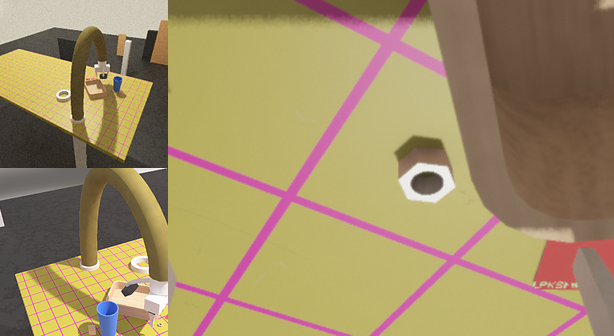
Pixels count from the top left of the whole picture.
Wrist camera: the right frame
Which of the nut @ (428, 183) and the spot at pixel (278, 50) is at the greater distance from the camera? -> The nut @ (428, 183) lies farther out.
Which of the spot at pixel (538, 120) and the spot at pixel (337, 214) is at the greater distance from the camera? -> The spot at pixel (337, 214) lies farther out.
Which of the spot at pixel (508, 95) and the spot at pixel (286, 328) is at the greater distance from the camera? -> The spot at pixel (286, 328) lies farther out.
